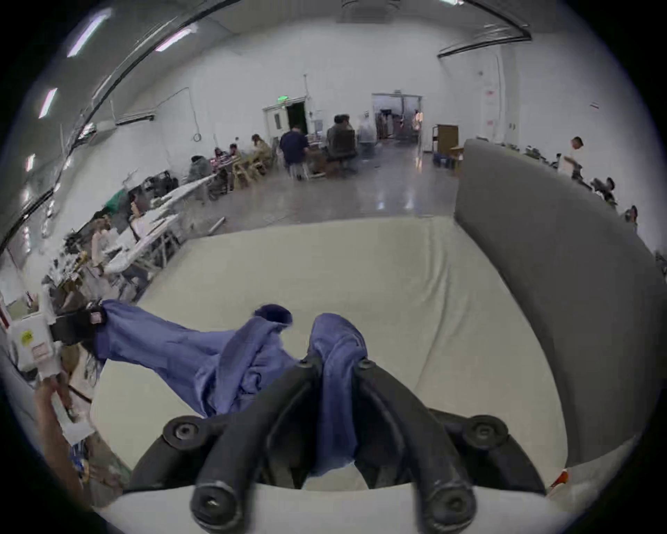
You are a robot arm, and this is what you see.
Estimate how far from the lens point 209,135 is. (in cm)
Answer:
516 centimetres.
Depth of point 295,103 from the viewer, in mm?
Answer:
4785 millimetres.
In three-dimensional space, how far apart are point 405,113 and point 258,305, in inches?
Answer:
291 inches.
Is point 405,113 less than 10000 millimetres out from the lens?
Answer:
Yes.
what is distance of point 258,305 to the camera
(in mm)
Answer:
745 millimetres.
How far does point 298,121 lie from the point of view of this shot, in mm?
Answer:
5191 millimetres.
